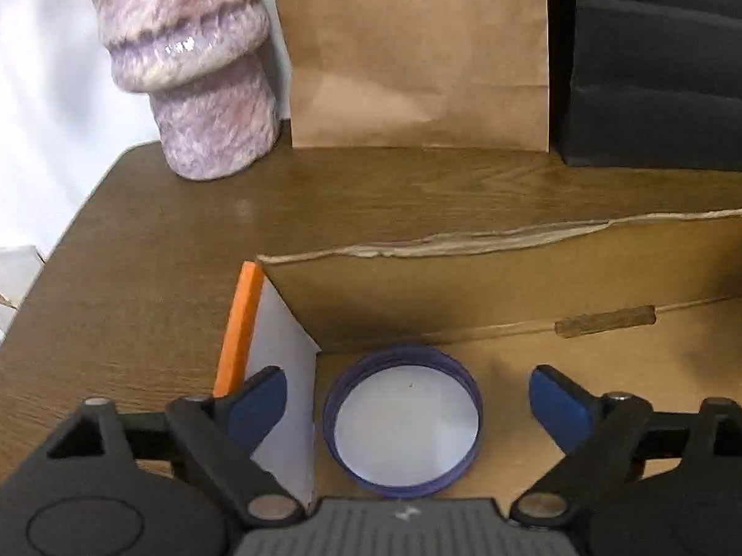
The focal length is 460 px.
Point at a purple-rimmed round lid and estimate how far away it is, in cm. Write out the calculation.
Pixel: (402, 422)
Opposite edges: (322, 418), (482, 424)
Span in the image = sqrt((482 - 322)**2 + (424 - 418)**2) = 160 px
True span ~ 7.0 cm
Distance = focal length * true span / span in the image = 460 * 7.0 / 160 = 20.1 cm
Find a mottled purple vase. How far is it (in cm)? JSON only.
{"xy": [183, 52], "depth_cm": 26.8}
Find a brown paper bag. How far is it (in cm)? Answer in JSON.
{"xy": [412, 2], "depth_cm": 28.8}
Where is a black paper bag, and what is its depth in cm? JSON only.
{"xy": [702, 8], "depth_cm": 23.0}
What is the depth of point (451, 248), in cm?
18.7
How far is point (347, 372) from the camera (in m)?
0.205
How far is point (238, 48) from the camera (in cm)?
29.2
